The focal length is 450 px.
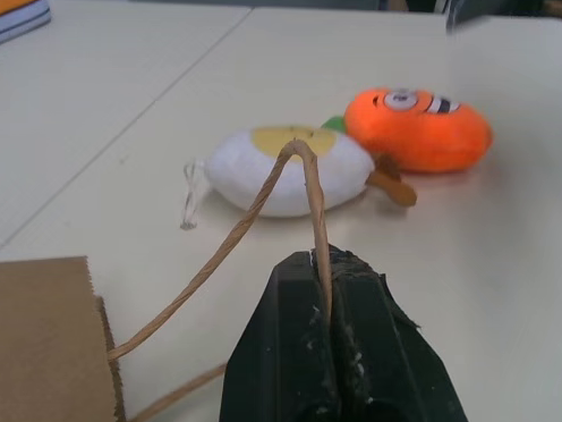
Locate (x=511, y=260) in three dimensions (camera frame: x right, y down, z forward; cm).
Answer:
(11.9, 2.6, 23.0)

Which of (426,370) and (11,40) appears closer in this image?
(426,370)

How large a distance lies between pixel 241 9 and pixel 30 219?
444 millimetres

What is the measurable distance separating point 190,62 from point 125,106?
102 millimetres

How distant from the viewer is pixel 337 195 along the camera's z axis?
0.808 ft

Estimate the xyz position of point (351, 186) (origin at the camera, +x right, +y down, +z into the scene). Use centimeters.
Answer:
(3.9, -1.3, 24.8)

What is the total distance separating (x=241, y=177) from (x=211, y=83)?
0.666 feet

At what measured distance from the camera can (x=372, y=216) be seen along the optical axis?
0.26 m

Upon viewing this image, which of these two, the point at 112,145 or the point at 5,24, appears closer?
the point at 112,145

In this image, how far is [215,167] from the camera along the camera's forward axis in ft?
0.83

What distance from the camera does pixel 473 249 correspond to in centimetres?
23.8

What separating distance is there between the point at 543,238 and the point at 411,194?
73mm

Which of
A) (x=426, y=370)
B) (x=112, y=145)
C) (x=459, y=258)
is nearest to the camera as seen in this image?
(x=426, y=370)

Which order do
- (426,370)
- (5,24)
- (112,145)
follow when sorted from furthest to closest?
(5,24) → (112,145) → (426,370)

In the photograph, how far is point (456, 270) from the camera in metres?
0.23

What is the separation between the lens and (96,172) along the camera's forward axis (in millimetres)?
304

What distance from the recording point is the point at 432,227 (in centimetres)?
25.4

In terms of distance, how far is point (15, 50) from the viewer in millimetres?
505

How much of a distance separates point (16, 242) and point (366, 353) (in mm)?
252

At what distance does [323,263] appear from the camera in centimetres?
7.7

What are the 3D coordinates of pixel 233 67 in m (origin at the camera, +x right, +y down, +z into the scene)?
(-0.046, -0.139, 0.444)

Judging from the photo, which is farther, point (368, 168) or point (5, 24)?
point (5, 24)

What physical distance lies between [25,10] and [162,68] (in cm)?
23.5
